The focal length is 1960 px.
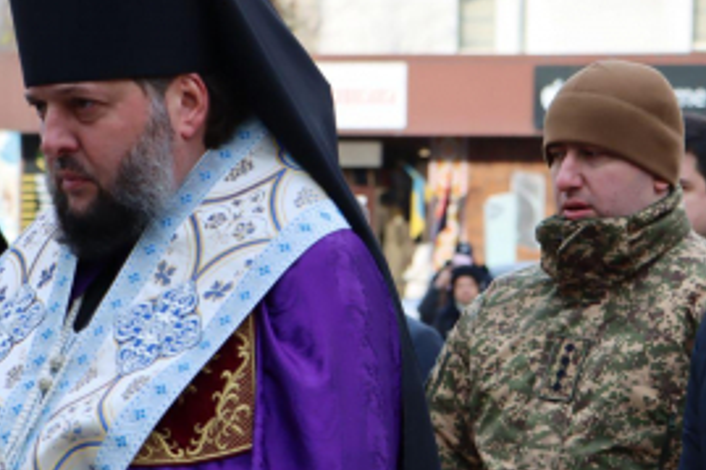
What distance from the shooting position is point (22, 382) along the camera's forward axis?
293 cm

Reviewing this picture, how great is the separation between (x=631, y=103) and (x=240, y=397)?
186 centimetres

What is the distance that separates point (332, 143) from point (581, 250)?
131 cm

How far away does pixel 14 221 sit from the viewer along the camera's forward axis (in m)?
32.4

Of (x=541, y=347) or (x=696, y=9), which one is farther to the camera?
(x=696, y=9)

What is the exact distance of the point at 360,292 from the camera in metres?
2.81

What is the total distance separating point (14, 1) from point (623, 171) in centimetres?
173

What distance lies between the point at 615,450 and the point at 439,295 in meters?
11.5

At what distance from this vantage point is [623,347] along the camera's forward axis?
4.12m

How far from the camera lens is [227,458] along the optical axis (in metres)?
2.72

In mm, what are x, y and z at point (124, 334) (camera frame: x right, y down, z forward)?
(-330, 144, 2844)

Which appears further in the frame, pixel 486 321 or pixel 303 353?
pixel 486 321

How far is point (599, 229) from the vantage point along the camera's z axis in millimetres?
4188

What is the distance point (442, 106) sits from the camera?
30.8 meters

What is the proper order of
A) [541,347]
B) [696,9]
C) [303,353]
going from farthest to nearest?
[696,9] > [541,347] > [303,353]

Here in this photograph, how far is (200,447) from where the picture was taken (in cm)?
273

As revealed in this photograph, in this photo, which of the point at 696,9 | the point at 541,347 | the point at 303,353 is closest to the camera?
the point at 303,353

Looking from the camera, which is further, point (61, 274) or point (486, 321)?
point (486, 321)

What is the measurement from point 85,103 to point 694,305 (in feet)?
5.51

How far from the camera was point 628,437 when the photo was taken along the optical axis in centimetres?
404

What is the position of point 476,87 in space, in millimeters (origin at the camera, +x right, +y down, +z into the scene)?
(1918, -2280, 30625)

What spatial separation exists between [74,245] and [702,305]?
1.65 metres

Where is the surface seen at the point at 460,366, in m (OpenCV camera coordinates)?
(0.24, 0.29, 4.40)
